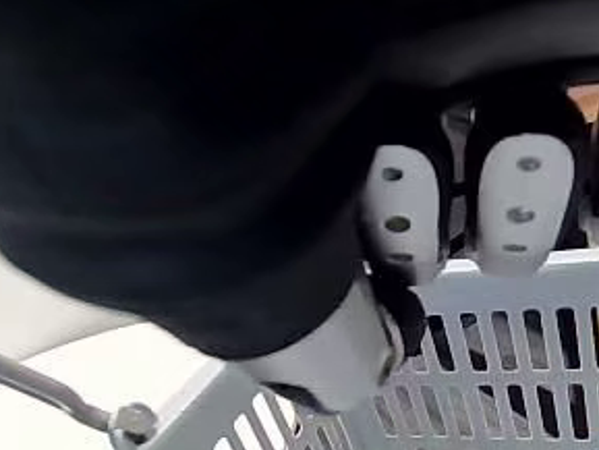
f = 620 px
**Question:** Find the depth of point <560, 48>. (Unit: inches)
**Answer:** about 2.9 inches

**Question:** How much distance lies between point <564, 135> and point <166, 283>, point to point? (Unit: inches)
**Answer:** about 2.1 inches

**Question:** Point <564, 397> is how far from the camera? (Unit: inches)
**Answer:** about 10.6 inches

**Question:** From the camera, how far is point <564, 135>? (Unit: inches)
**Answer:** about 3.1 inches

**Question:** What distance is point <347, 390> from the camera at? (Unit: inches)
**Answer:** about 3.9 inches

